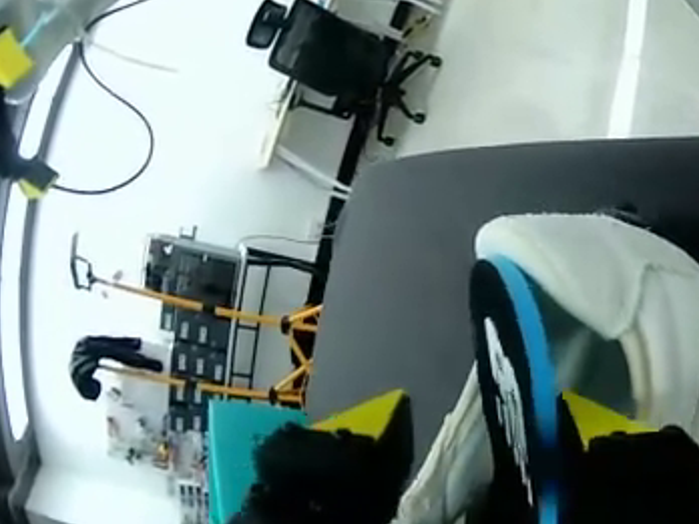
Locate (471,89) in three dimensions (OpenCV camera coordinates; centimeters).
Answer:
(56.2, -85.3, 189.5)

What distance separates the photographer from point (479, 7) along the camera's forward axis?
6.630ft

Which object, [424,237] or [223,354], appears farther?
[223,354]

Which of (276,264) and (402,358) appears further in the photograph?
(276,264)

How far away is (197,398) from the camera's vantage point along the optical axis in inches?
109.20

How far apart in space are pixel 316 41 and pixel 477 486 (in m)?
2.305

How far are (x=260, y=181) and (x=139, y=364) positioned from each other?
1.516m

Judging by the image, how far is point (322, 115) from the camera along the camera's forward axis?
3.019 m

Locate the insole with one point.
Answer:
(511,376)

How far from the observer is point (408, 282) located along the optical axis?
40.6 cm

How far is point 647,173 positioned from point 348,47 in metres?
2.276

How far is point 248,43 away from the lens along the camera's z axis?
1978mm

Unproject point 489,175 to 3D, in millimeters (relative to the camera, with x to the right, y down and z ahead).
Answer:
(108, -69, 315)

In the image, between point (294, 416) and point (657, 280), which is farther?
point (294, 416)

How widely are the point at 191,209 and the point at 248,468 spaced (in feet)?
8.790

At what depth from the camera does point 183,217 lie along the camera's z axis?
2.876m

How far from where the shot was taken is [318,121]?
3.024m

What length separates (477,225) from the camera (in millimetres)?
317
